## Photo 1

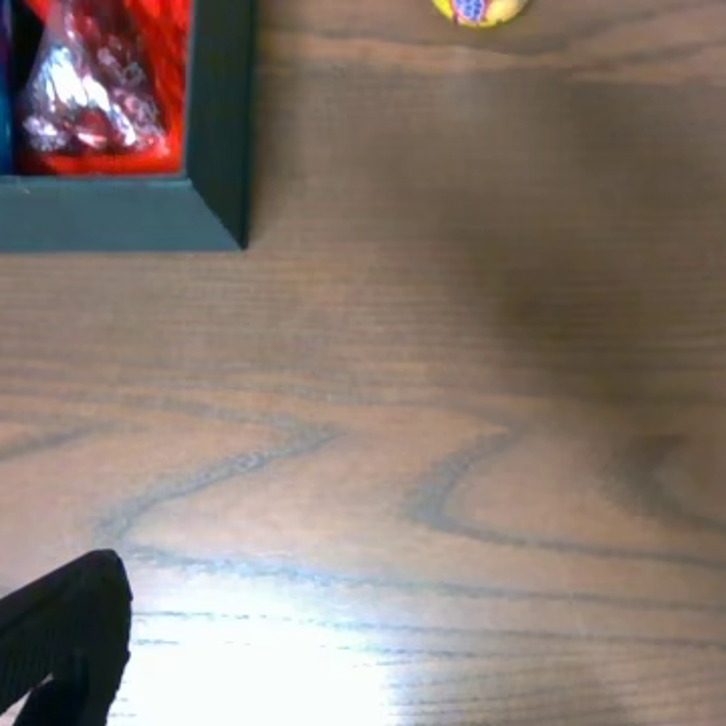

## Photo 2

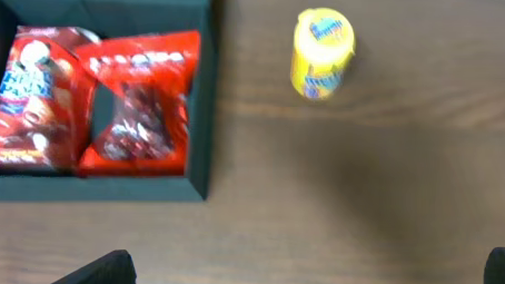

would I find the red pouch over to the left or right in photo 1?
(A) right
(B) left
(B) left
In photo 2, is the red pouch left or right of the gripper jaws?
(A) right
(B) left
(B) left
